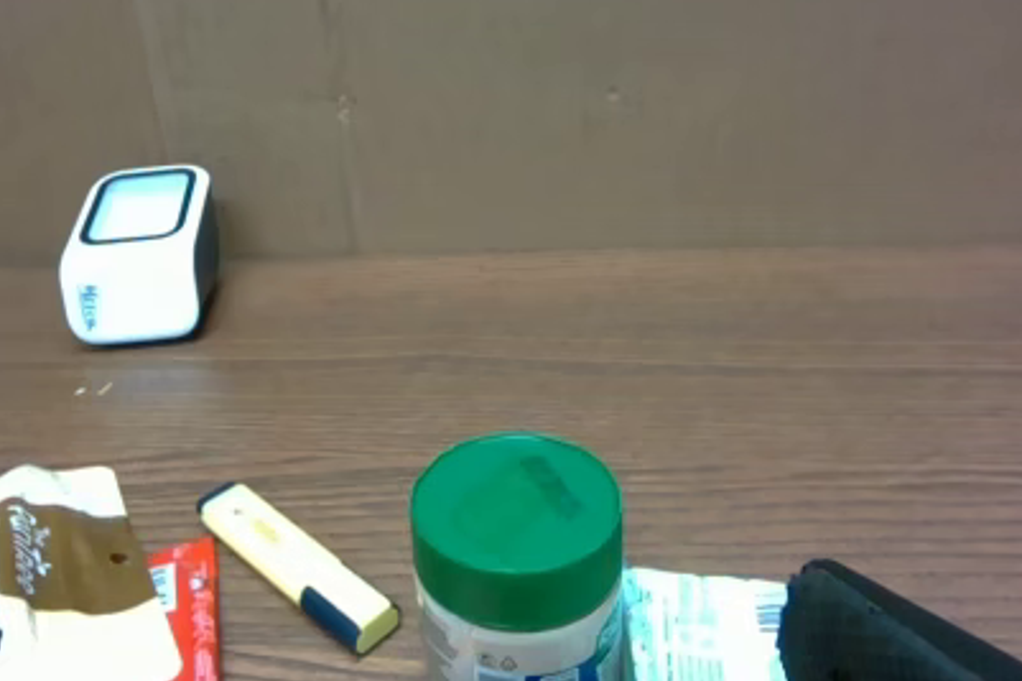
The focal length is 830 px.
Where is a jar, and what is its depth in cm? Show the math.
Position in the image: (518, 503)
Edges: (419, 594), (618, 594)
Size in pixels = 618 - 419 = 199 px
Physical size ≈ 5.8 cm
Depth = focal length · physical size / size in pixels = 830 · 5.8 / 199 = 24.2 cm
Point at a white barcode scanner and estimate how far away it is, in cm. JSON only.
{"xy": [138, 256], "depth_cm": 53.2}
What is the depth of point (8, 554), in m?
0.326
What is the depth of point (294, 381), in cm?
49.2
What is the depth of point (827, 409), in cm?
41.4
